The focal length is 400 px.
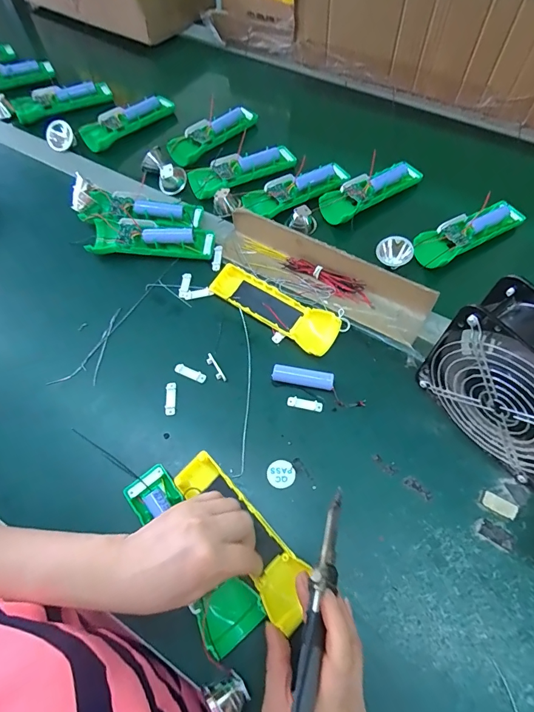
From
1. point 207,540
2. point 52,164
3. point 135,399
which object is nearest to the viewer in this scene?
point 207,540

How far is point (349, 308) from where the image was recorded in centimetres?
48.5

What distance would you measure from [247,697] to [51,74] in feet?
3.52

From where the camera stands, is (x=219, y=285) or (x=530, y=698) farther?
(x=219, y=285)

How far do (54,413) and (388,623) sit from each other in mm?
396

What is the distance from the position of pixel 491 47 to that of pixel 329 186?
0.34m

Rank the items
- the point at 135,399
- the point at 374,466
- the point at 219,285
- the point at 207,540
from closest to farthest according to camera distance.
the point at 207,540 → the point at 374,466 → the point at 135,399 → the point at 219,285

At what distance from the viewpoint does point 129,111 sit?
684 millimetres

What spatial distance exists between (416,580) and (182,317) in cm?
37.3

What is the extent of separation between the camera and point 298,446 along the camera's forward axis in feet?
1.36

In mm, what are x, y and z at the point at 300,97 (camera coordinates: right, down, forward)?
(69, -534, 821)

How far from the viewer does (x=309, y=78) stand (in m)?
0.79

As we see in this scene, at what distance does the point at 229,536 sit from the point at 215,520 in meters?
0.02

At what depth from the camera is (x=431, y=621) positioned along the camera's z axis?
0.34 metres

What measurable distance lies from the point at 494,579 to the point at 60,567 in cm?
35.9

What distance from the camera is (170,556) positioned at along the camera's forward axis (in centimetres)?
28.2

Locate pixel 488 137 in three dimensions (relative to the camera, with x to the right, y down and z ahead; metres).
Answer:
(0.380, -0.375, 0.684)

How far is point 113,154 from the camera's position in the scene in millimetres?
676

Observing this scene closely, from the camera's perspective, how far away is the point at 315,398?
17.01 inches

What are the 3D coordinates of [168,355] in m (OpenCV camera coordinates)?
(-0.116, -0.001, 0.469)

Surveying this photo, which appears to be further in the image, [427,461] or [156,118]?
[156,118]

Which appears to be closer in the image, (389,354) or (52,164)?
(389,354)

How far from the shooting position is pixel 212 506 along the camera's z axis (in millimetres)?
314
